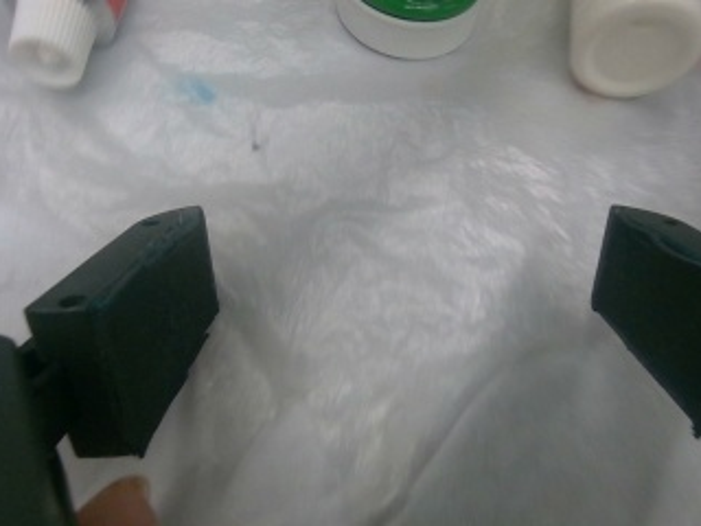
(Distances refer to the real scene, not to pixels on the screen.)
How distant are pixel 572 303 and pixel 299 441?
0.218ft

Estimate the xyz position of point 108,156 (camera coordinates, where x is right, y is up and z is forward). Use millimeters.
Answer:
(-55, 24, 112)

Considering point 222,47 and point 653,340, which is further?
point 222,47

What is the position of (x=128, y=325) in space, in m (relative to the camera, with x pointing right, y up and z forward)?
(-0.030, -0.009, 0.067)

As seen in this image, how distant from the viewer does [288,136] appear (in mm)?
117

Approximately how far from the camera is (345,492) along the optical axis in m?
0.088

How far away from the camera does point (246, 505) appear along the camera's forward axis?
86 millimetres

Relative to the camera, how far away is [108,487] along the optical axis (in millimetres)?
80

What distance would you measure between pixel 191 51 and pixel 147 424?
9.6 centimetres

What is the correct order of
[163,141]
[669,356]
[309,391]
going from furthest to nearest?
[163,141]
[309,391]
[669,356]

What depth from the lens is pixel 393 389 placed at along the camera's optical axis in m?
0.095

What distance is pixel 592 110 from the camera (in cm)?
12.8

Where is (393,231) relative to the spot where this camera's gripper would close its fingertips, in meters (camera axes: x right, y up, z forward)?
(-0.002, 0.003, 0.002)

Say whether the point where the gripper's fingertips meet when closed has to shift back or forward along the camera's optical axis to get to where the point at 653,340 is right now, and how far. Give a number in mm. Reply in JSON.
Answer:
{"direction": "back", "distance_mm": 31}

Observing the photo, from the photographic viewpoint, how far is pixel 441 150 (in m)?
0.119

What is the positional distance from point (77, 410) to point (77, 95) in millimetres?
85

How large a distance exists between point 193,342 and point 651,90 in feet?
0.443

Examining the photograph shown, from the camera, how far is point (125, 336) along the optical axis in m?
0.066

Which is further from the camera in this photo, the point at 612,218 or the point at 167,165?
the point at 167,165

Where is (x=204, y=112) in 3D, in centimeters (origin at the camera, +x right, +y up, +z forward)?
(-3.5, 3.7, 11.8)

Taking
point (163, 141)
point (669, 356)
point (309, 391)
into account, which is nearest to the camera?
point (669, 356)

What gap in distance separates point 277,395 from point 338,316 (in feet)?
0.065

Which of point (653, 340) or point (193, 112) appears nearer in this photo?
point (653, 340)

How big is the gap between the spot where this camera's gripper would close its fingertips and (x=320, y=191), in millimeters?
23

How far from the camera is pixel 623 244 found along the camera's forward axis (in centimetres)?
8.2

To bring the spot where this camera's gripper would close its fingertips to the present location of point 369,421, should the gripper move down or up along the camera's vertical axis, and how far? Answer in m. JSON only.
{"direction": "down", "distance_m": 0.035}
